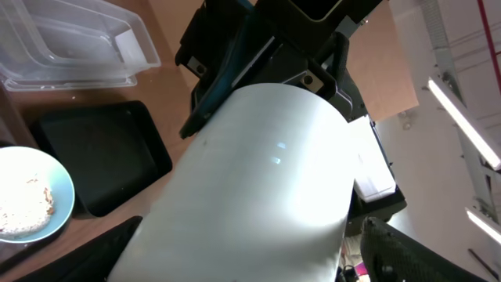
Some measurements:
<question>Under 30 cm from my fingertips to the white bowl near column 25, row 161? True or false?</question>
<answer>false</answer>
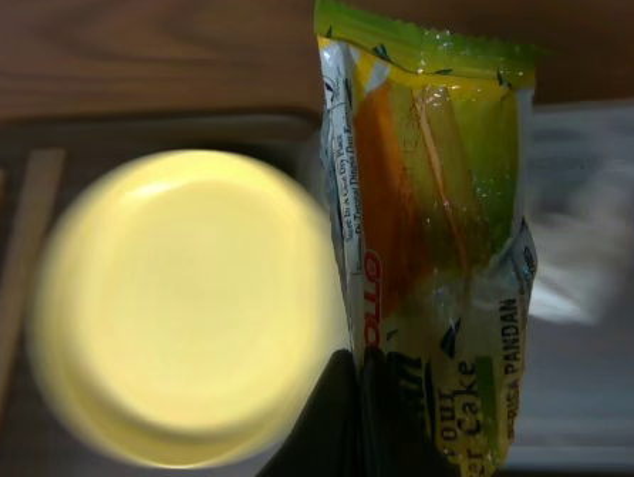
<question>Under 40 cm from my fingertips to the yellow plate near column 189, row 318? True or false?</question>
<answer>true</answer>
